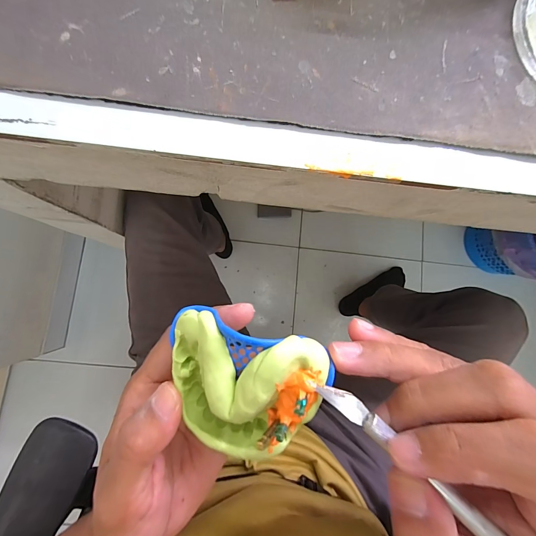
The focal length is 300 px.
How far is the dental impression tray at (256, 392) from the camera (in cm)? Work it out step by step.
Opposite edges: (172, 378), (334, 378)
Actual size: about 7.0 cm
Size in the image = 334 - 172 = 162 px
Depth = focal length * actual size / size in the image = 300 * 7.0 / 162 = 13.0 cm
